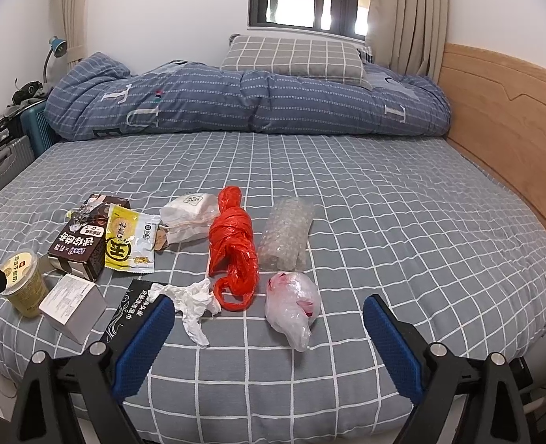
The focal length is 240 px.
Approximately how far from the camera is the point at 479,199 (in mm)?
550

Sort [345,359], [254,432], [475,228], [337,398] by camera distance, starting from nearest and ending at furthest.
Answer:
[254,432]
[337,398]
[345,359]
[475,228]

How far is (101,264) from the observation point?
29.2 centimetres

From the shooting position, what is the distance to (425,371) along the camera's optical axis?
0.06m

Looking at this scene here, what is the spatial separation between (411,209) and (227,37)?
1.20 m

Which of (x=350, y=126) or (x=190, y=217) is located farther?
(x=350, y=126)

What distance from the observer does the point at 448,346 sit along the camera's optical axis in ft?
0.72

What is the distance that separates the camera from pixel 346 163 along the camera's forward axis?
65.7 cm

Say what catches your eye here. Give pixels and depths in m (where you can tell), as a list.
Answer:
- wooden headboard [513, 132]
- crumpled tissue [194, 300]: 0.237 m
- red plastic bag [233, 243]: 0.282 m
- clear bag [292, 304]

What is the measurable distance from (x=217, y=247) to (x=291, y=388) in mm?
189

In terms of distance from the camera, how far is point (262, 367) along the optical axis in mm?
209

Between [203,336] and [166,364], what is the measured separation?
0.05 meters

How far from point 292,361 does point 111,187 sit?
0.54 meters

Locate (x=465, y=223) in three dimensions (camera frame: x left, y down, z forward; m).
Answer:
(-0.444, -0.002, 0.432)

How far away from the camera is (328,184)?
0.54m

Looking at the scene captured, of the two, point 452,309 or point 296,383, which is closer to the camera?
point 296,383

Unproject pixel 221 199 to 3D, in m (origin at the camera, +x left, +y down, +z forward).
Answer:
(0.078, -0.034, 0.363)

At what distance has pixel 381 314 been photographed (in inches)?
3.59
